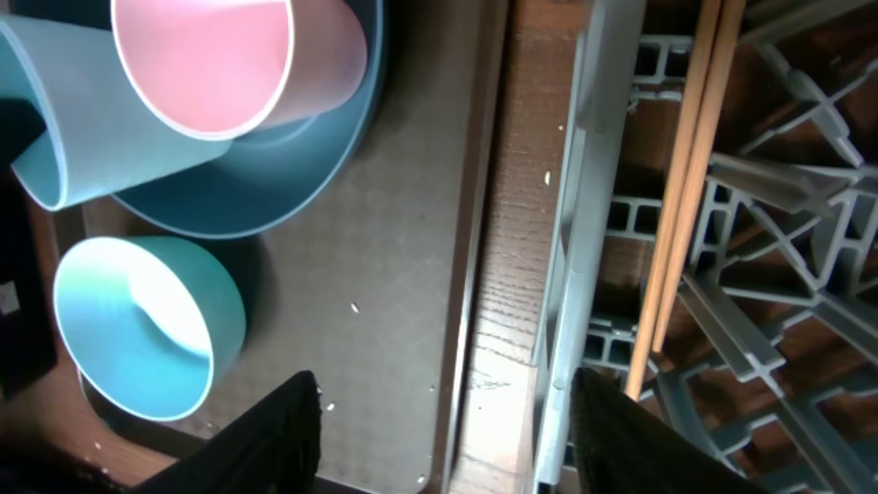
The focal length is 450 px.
Does reaching the light-blue cup @ <147, 297> mean moving the hand left or right? Tell me briefly. Answer: Left, that's it.
What advance is still needed to bring the fingertips level with the light-blue cup @ <147, 297>? Tell me briefly. Answer: Around 7.7 inches to go.
